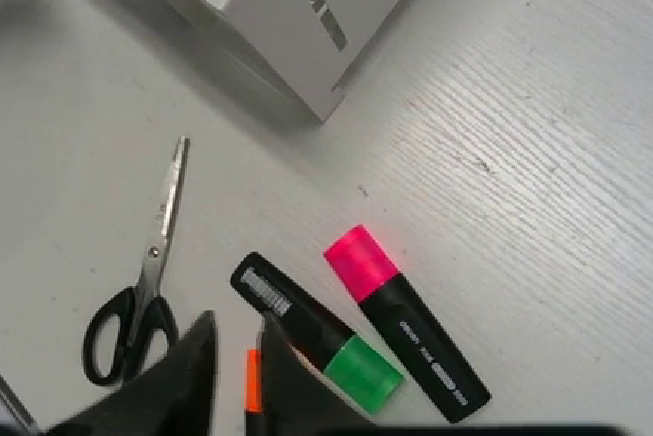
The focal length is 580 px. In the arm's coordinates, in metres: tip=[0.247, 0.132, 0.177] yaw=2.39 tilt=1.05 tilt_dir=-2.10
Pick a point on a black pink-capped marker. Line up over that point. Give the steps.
Black pink-capped marker: at (366, 269)
Where the gripper would land: (366, 326)
Error right in the image ~ 0.003 m
Error up in the image ~ 0.029 m
Image right, in the arm's axes = (cos(yaw), sin(yaw)) = (cos(2.39), sin(2.39)) = (-0.731, 0.683)
Image up, in the arm's axes = (-sin(yaw), cos(yaw)) = (-0.683, -0.731)
Move = error right * image right + error up * image up = 0.003 * (-0.731, 0.683) + 0.029 * (-0.683, -0.731) = (-0.022, -0.019) m
Target = tip + move = (0.247, 0.132) + (-0.022, -0.019) = (0.225, 0.113) m
Distance to move = sqrt((-0.022)**2 + (-0.019)**2) = 0.029 m
Lined up before the move (within 0.02 m)? 0.029 >= 0.02, so no
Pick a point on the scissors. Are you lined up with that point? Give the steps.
Scissors: at (141, 310)
Where the gripper would land: (366, 326)
Error right in the image ~ -0.136 m
Error up in the image ~ 0.010 m
Image right, in the arm's axes = (cos(yaw), sin(yaw)) = (cos(2.39), sin(2.39)) = (-0.731, 0.683)
Image up, in the arm's axes = (-sin(yaw), cos(yaw)) = (-0.683, -0.731)
Move = error right * image right + error up * image up = -0.136 * (-0.731, 0.683) + 0.010 * (-0.683, -0.731) = (0.093, -0.100) m
Target = tip + move = (0.247, 0.132) + (0.093, -0.100) = (0.340, 0.032) m
Distance to move = sqrt(0.093**2 + (-0.100)**2) = 0.137 m
Lined up (within 0.02 m)? 0.137 >= 0.02, so no
